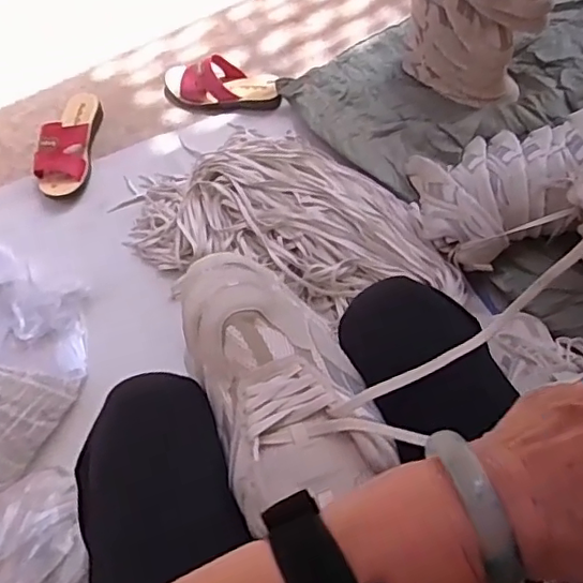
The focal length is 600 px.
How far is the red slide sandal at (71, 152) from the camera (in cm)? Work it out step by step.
Opposite edges: (78, 93), (54, 198)
Actual size ~ 19.2 cm
Size in pixels = sqrt((78 - 54)**2 + (198 - 93)**2) = 108 px
Depth = focal length * actual size / size in pixels = 600 * 19.2 / 108 = 106.7 cm
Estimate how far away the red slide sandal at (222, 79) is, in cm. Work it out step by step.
Opposite edges: (163, 82), (277, 82)
Actual size ~ 21.4 cm
Size in pixels = 277 - 163 = 114 px
Depth = focal length * actual size / size in pixels = 600 * 21.4 / 114 = 112.6 cm
